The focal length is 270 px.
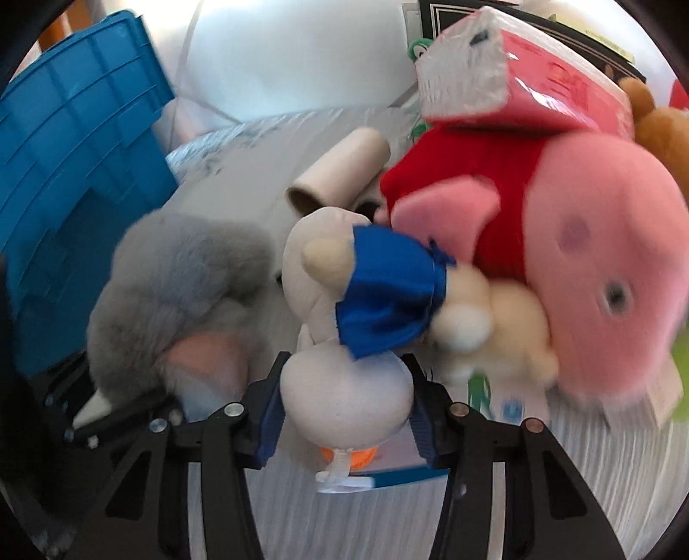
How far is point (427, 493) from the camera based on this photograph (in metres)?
0.10

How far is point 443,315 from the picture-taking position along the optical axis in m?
0.09

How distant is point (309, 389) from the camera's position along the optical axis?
8.2 centimetres

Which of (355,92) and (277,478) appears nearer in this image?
(277,478)

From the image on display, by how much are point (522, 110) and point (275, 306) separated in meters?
0.18

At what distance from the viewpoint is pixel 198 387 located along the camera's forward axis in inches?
4.37

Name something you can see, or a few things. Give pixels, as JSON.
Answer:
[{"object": "pink pig", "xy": [603, 267]}]

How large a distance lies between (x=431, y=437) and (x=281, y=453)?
10.1 centimetres

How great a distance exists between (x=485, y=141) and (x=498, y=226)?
0.04m

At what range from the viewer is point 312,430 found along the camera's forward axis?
0.256 feet

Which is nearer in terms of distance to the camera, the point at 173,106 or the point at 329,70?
the point at 329,70

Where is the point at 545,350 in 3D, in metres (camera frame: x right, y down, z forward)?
(0.083, 0.024, 0.084)

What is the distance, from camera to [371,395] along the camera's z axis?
81 millimetres

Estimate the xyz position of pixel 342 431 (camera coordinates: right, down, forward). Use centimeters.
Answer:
(-0.1, 4.5, 7.7)

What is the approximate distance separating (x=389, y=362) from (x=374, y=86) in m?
0.42

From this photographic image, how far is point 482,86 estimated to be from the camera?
7.6 centimetres

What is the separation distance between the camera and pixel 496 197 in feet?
0.31

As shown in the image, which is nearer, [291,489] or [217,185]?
[291,489]
